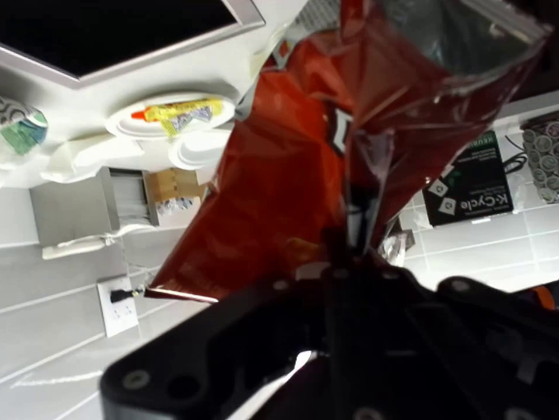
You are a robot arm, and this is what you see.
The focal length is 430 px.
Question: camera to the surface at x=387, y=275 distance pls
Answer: 12.8 cm

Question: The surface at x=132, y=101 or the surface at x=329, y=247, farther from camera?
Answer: the surface at x=132, y=101

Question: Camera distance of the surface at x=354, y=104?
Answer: 12.4 cm

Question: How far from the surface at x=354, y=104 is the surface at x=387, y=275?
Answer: 5.1 cm

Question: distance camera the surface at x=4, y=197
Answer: 71.5 cm

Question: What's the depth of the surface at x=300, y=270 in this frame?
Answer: 14.1 cm

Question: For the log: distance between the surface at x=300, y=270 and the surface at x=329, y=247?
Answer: 1.5 cm

